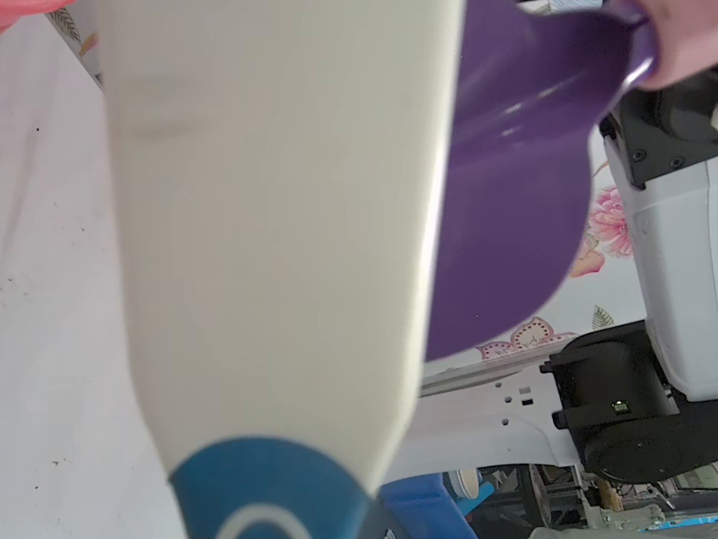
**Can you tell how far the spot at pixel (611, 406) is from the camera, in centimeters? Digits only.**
40.3

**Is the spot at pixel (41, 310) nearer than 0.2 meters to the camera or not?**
No

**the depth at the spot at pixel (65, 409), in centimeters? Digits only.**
38.6

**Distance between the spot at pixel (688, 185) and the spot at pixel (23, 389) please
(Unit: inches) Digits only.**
17.4

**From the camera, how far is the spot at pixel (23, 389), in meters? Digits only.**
0.357

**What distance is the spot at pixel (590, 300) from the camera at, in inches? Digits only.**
30.6

